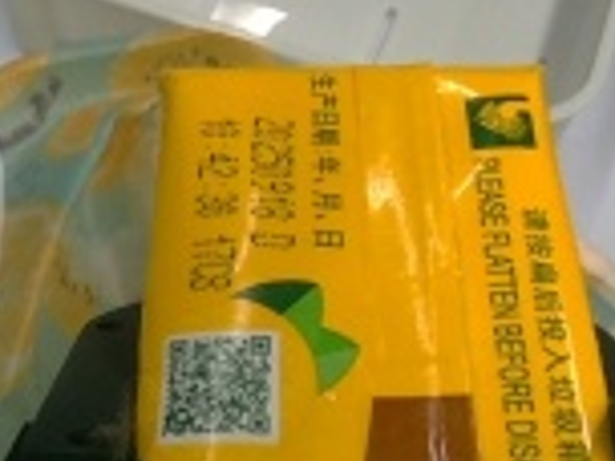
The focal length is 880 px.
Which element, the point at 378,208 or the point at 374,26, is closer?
the point at 378,208

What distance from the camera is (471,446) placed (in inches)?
2.99

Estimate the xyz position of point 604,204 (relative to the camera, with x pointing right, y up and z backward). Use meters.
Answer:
(0.094, 0.008, -0.287)

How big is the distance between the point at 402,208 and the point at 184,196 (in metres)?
0.022

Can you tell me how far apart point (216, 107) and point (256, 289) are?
0.023 meters

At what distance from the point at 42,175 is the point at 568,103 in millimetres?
151

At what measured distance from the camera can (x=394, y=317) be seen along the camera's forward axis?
0.271ft

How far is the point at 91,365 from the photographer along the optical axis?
8.6cm

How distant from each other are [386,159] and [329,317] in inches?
0.80

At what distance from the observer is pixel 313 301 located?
0.083m

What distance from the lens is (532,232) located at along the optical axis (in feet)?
0.295

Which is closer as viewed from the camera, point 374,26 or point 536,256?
point 536,256

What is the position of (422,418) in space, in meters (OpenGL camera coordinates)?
(0.010, -0.017, -0.077)

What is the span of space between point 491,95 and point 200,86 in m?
0.032

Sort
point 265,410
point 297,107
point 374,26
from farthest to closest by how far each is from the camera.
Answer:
point 374,26, point 297,107, point 265,410

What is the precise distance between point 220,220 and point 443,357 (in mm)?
26

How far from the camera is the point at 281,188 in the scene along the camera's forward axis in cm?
9.1

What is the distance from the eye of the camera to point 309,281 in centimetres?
8.4

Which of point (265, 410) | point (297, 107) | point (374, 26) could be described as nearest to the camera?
point (265, 410)

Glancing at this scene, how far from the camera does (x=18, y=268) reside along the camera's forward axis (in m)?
0.177

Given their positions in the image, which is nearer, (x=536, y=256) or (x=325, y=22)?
(x=536, y=256)

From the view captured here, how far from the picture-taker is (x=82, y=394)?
8.0cm

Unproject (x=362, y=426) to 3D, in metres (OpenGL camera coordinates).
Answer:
(0.005, -0.017, -0.076)
